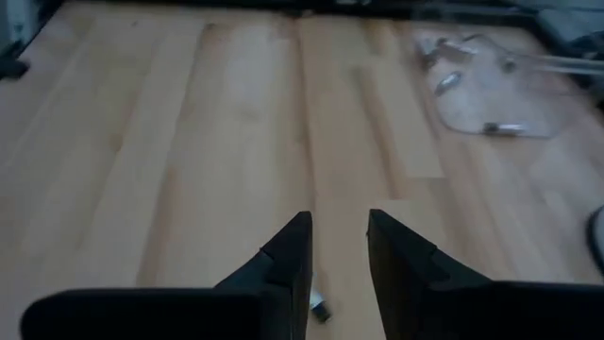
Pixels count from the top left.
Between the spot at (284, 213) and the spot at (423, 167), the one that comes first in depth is the spot at (284, 213).
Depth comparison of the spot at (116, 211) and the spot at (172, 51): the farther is the spot at (172, 51).
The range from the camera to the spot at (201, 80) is 359 mm.
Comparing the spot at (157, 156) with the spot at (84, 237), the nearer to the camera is the spot at (84, 237).
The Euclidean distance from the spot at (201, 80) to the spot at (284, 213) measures 199 mm.
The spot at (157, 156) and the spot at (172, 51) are 170 mm apart.
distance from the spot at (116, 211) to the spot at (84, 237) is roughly 29 mm
